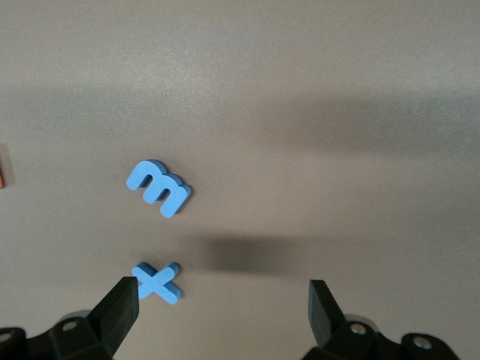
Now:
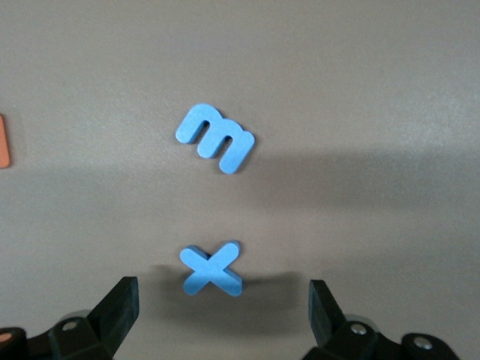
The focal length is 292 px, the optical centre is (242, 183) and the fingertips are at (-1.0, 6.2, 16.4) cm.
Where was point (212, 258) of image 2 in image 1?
[156, 275]
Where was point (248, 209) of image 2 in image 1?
[185, 242]
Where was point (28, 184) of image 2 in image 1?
[18, 203]
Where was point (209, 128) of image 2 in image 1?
[152, 181]
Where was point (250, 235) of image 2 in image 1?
[187, 260]
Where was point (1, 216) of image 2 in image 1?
[0, 224]
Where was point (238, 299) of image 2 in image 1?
[174, 306]
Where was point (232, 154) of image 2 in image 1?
[169, 203]
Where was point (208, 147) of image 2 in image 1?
[151, 195]
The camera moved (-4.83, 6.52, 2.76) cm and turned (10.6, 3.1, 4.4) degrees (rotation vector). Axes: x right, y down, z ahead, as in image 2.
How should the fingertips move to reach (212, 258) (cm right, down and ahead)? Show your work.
In image 1: (156, 275)
Lens distortion: small
With the camera's turn undone = (156, 275) rotated by (-10.6, -3.1, -4.4) degrees = (141, 349)
Shift in y = 349 − 258 = 91 px
Pixels from centre = 349 − 183 = 166 px
Depth = (focal length × move down − pixels from centre × move ahead) / shift = (292 × 6.52 − 166 × 2.76) / 91 = (1903.84 − 458.16) / 91 = 1445.68 / 91 = 15.9 cm
Right of the camera = (x − centre x) × depth / focal length = (212 − 242) × 15.9 / 292 = -1.6 cm
Down from the camera = (y − centre y) × depth / focal length = (258 − 183) × 15.9 / 292 = 4.1 cm
Offset = (right, down, depth) − fingertips = (-1.6, 4.1, 15.9) − (-1.0, 6.2, 16.4) = (-0.6, -2.1, -0.5) cm
Between the fingers? no
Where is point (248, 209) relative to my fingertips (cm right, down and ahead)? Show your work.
In image 1: (185, 242)
Lens distortion: small
With the camera's turn undone = (185, 242) rotated by (-10.6, -3.1, -4.4) degrees = (172, 307)
Shift in y = 307 − 209 = 98 px
Pixels from centre = 307 − 183 = 124 px
Depth = (focal length × move down − pixels from centre × move ahead) / shift = (292 × 6.52 − 124 × 2.76) / 98 = (1903.84 − 342.24) / 98 = 1561.6 / 98 = 15.9 cm
Right of the camera = (x − centre x) × depth / focal length = (248 − 242) × 15.9 / 292 = 0.3 cm
Down from the camera = (y − centre y) × depth / focal length = (209 − 183) × 15.9 / 292 = 1.4 cm
Offset = (right, down, depth) − fingertips = (0.3, 1.4, 15.9) − (-1.0, 6.2, 16.4) = (1.3, -4.8, -0.5) cm
Between the fingers? no
